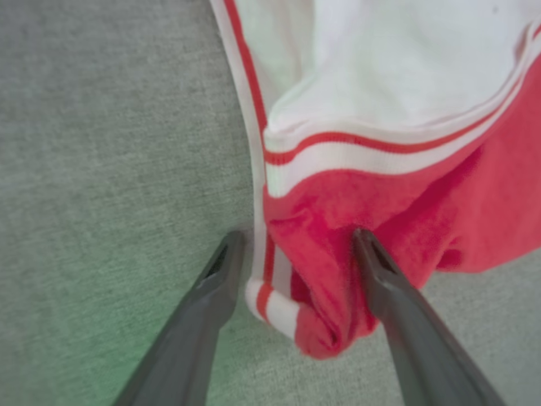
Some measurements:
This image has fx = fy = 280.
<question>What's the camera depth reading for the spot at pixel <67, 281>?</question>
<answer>10.4 centimetres</answer>
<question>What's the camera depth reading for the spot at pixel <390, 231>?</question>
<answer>10.9 centimetres</answer>
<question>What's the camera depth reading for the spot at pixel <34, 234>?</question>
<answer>10.2 centimetres</answer>
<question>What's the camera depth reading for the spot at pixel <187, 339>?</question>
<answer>6.7 centimetres</answer>
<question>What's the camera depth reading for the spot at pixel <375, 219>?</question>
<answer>10.8 centimetres</answer>
